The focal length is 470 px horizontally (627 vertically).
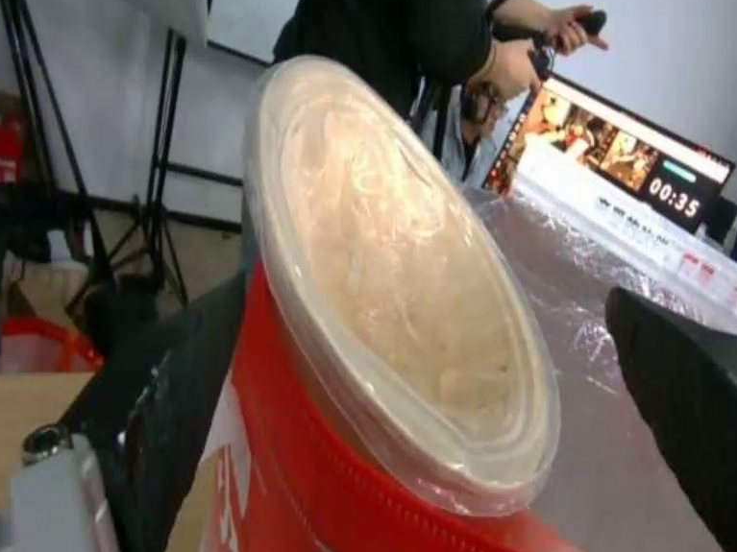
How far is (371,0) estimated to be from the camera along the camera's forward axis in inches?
35.35

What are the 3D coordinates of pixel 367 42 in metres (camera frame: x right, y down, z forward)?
(-0.001, -0.342, 0.929)

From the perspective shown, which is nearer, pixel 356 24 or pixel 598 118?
pixel 356 24

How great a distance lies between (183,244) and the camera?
2475 mm

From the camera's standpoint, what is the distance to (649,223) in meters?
0.318

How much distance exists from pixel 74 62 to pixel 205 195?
740 mm

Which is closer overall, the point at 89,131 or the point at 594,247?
the point at 594,247

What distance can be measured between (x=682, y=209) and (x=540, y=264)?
1074 millimetres

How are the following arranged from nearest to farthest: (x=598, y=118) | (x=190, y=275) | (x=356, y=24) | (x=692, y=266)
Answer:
(x=692, y=266) → (x=356, y=24) → (x=598, y=118) → (x=190, y=275)

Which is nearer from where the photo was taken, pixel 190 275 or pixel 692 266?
pixel 692 266

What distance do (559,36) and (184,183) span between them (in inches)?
82.00

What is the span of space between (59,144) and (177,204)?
56.2cm

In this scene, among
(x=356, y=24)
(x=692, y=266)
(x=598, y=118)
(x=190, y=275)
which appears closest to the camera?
(x=692, y=266)

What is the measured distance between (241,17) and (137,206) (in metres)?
0.969

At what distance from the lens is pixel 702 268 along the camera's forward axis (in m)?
0.299

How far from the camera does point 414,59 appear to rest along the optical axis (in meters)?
0.948

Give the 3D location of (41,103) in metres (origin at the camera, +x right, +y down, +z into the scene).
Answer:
(-1.487, -0.589, 2.201)

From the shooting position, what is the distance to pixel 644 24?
10.496 ft

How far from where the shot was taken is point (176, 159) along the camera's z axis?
8.235 ft

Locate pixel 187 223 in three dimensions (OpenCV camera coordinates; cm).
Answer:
(-101.0, -22.0, 267.3)

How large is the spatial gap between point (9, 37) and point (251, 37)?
98.0 centimetres

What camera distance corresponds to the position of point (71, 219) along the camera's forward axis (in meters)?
2.002

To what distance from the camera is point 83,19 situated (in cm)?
225.4
